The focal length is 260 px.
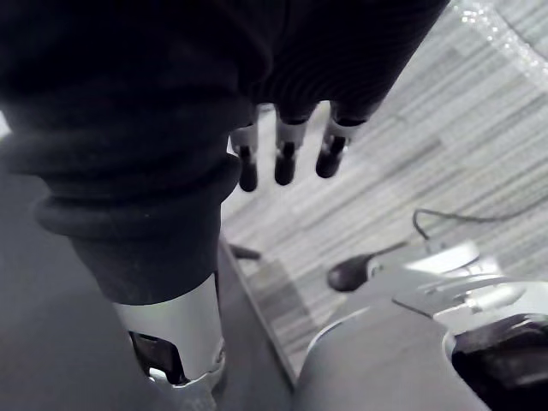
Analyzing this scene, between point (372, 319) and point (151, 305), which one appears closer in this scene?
point (151, 305)

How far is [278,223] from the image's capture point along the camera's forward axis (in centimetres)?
66.1

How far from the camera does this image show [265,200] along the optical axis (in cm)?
68.6

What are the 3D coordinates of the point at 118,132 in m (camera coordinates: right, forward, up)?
(-0.025, 0.044, 0.014)

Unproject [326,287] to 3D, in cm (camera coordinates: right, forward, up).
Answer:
(13.8, 59.0, -16.4)

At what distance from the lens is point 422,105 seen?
1.837ft

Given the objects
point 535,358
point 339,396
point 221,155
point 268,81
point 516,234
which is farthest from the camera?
point 516,234

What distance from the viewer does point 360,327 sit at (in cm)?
15.8

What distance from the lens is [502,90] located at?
1.658ft

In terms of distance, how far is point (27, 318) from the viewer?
170 millimetres

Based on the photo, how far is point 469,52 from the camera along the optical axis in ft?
1.759

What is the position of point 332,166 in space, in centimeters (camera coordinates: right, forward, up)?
(4.6, 17.7, 3.3)

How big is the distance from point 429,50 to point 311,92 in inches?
26.23

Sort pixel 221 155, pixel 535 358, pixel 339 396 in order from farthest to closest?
pixel 535 358 → pixel 339 396 → pixel 221 155

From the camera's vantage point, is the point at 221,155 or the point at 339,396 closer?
the point at 221,155

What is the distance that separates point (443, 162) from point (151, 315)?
62.4 centimetres

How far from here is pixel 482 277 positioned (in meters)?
0.182

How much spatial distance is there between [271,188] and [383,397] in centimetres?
59.9

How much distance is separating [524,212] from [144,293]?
65.1cm

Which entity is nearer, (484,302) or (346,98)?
(346,98)

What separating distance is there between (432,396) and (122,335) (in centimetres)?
21.3

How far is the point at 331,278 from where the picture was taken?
1.932ft
